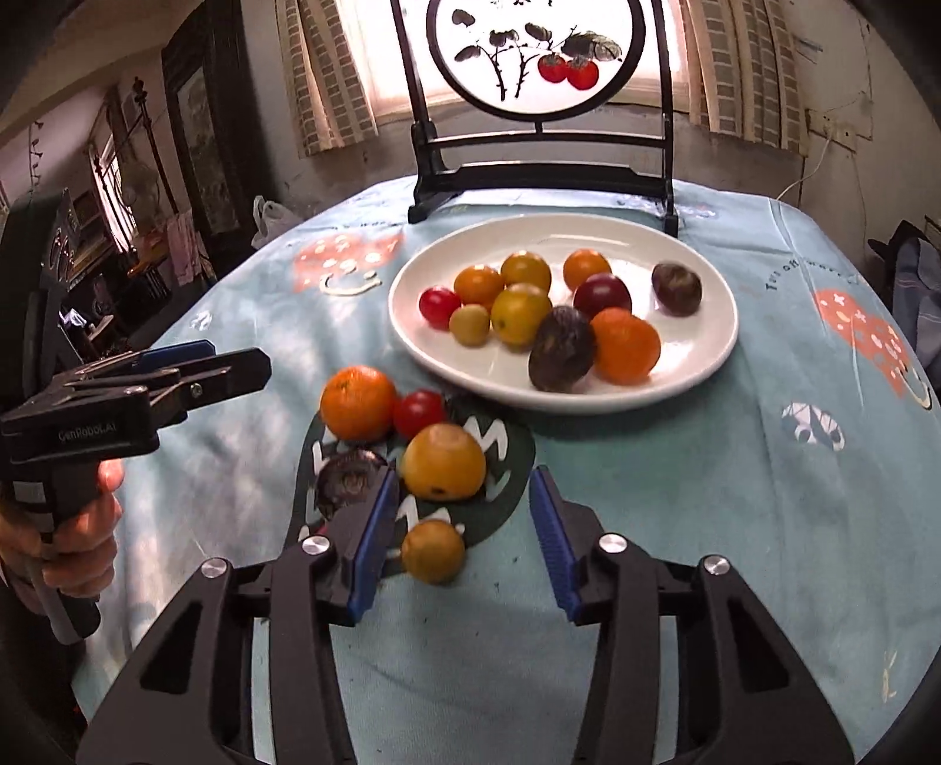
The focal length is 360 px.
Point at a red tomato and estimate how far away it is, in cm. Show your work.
Pixel: (419, 410)
Edges: (394, 425), (443, 399)
Size in the image = sqrt((443 - 394)^2 + (425 - 399)^2) = 55 px
Physical size ≈ 3.1 cm
Depth = focal length * physical size / size in the image = 360 * 3.1 / 55 = 20.3 cm
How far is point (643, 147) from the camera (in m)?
0.774
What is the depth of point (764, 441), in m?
0.148
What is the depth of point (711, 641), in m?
0.044
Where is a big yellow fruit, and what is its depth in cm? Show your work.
Pixel: (442, 463)
Edges: (401, 462), (485, 462)
Size in the image = 485 - 401 = 84 px
Physical size ≈ 3.9 cm
Depth = focal length * physical size / size in the image = 360 * 3.9 / 84 = 16.7 cm
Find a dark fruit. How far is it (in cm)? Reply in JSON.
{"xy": [563, 349], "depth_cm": 18.1}
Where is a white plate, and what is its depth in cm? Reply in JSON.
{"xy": [697, 343], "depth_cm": 20.3}
